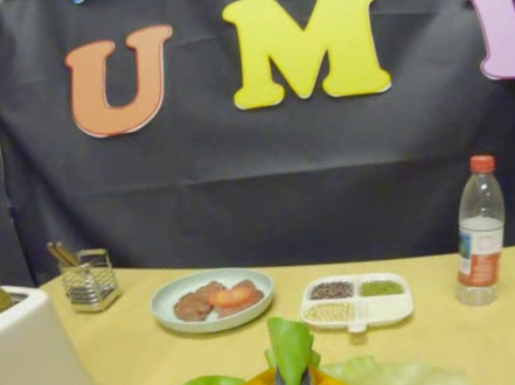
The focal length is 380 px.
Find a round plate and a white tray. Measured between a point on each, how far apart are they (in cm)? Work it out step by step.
Round plate: at (229, 274), depth ~ 66.1 cm
White tray: at (374, 309), depth ~ 49.2 cm
Difference in the image plane ~ 23.4 cm
Depth difference = 66.1 - 49.2 = 16.9 cm
Total distance = sqrt(difference in the image plane**2 + depth difference**2) = sqrt(23.4**2 + 16.9**2) = 28.9 cm
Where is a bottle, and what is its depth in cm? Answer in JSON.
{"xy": [482, 207], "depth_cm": 45.3}
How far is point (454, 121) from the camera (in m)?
0.758
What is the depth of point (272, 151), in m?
0.810
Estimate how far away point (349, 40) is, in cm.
75.7
